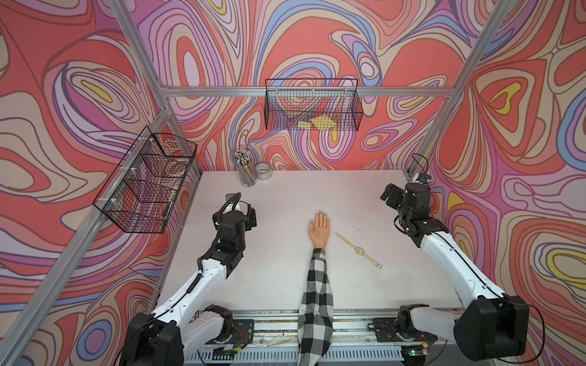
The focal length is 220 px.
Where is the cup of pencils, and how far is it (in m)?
(245, 163), 1.041 m
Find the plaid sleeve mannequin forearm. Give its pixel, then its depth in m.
(316, 314), 0.746 m
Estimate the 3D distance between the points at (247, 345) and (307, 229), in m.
0.48
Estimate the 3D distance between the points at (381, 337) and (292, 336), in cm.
29.4
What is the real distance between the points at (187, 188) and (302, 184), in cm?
60.8
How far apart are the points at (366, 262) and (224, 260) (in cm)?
58.8
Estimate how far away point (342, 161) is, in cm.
122.8
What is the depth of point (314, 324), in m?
0.70
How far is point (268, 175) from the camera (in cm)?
118.7
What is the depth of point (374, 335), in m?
0.75
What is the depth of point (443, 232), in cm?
56.1
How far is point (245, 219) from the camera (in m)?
0.63
